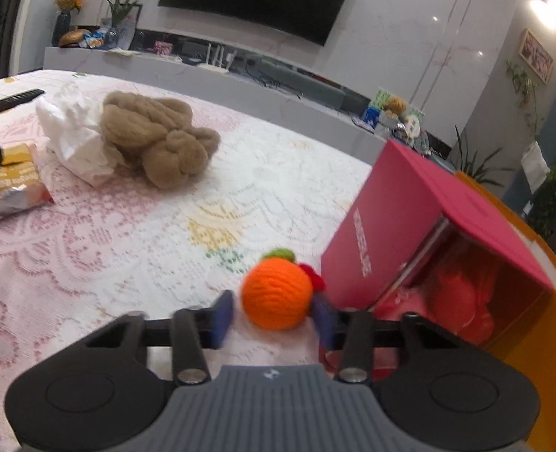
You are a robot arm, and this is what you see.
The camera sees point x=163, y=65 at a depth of 140 centimeters.
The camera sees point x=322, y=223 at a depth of 27 centimeters.
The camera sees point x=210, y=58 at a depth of 151 centimeters.
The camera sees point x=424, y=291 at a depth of 12 centimeters.
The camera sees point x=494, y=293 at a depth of 12 centimeters.
